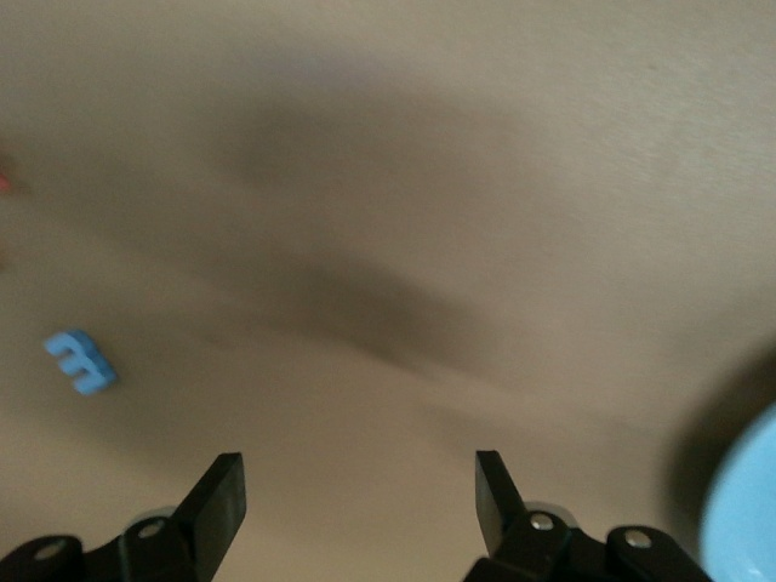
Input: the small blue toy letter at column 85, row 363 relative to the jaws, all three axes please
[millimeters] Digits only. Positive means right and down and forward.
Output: [-163, -8, +106]
